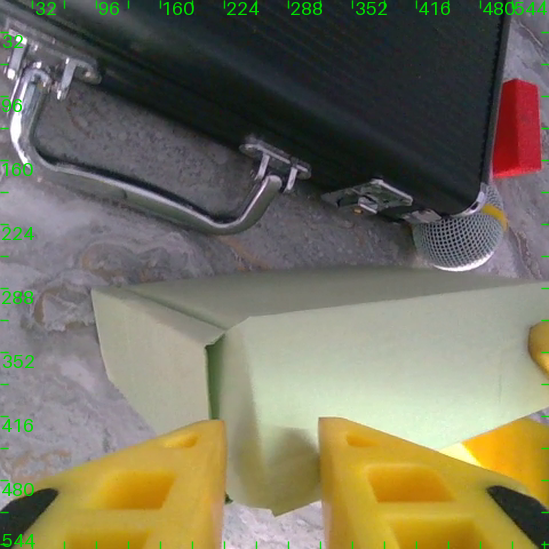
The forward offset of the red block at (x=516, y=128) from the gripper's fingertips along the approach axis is 245 mm.
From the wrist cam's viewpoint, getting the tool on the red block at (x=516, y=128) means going up.
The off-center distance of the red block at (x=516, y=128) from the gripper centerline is 167 mm to the right.
